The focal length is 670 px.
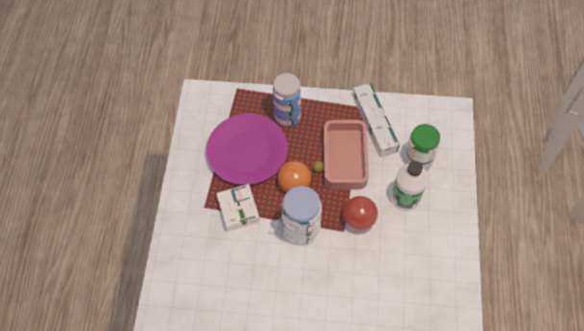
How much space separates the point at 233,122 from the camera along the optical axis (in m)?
1.588

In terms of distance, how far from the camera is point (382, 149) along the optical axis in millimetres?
1526

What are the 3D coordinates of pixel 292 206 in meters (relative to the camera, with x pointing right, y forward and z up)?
(0.000, 1.353, -0.083)

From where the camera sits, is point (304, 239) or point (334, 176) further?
point (334, 176)

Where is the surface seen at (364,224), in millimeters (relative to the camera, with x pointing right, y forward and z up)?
(153, 1424, -124)

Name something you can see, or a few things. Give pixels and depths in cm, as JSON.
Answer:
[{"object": "box", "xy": [237, 207], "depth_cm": 147.1}, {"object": "plate", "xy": [246, 149], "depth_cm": 156.7}, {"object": "jar", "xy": [301, 215], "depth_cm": 134.4}]

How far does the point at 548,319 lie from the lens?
219.4 centimetres

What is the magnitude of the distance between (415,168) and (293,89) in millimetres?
320

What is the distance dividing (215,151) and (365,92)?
1.251ft

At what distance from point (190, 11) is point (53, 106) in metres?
0.686

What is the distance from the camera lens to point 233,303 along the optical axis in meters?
1.403

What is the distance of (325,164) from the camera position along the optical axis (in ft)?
4.948

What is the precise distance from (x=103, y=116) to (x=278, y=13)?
83.4cm

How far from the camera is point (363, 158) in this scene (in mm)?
1552

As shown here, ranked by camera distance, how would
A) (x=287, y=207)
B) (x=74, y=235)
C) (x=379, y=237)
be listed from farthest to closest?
(x=74, y=235) > (x=379, y=237) > (x=287, y=207)

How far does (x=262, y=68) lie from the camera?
2670 millimetres

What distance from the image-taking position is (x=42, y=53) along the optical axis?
2718 mm

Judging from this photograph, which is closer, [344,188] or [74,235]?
[344,188]
